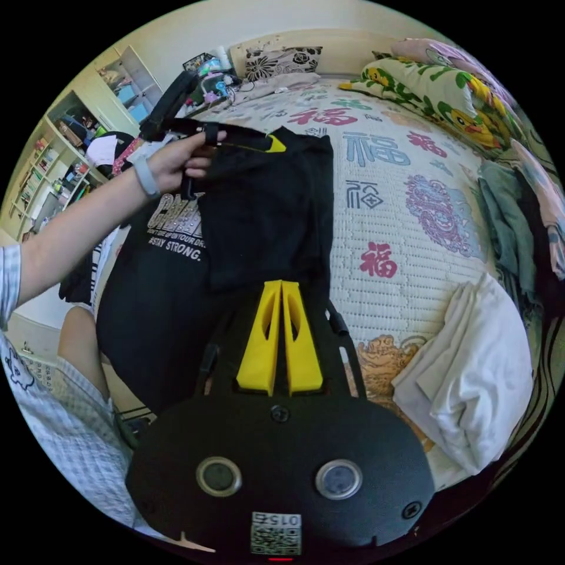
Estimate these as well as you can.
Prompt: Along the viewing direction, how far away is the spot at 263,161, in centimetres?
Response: 25.2

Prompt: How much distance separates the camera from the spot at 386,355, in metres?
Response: 0.136

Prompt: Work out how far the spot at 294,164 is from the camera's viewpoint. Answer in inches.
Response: 9.1

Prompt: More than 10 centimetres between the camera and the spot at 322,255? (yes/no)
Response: yes

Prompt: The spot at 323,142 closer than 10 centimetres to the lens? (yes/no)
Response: no

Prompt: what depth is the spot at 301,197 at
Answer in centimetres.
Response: 20.3

